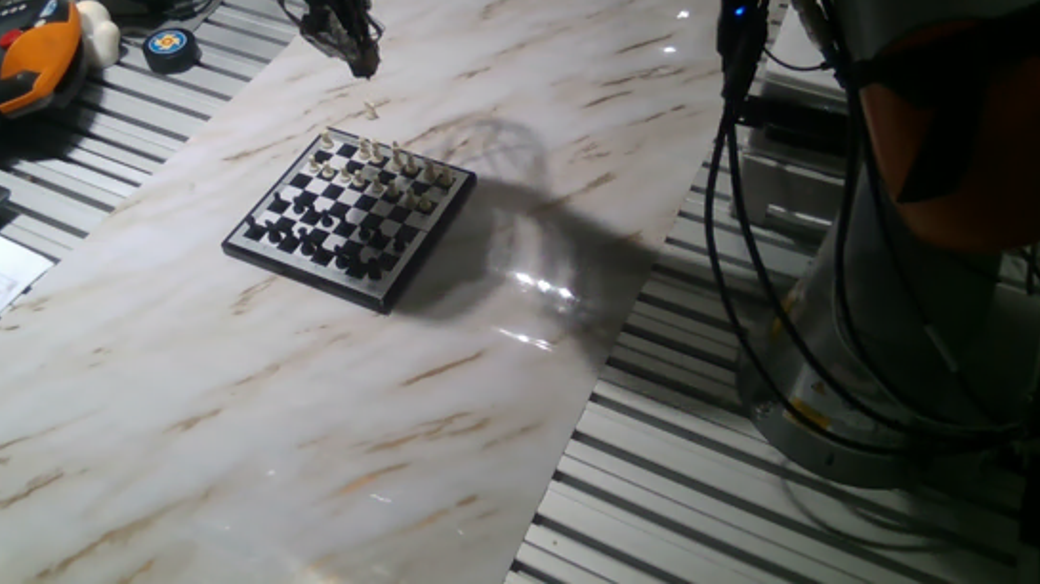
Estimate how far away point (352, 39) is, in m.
0.789
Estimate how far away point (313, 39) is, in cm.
75.0
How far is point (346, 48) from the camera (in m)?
0.770
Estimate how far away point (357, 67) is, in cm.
81.4
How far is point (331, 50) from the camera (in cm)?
78.1
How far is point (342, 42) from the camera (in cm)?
76.3
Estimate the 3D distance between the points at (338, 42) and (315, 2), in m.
0.039
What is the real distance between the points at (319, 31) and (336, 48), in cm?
4.5
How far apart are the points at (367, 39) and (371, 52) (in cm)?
1.5
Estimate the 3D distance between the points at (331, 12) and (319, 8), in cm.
2.1
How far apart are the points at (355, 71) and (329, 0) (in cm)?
8.8
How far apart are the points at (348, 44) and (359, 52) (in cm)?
3.6
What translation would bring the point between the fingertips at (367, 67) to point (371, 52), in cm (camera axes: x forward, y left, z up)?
-0.4, -0.4, 1.4
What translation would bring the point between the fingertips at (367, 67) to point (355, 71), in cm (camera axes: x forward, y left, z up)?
-2.0, 0.8, -0.8
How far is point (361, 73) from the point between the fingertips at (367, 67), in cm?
2.4
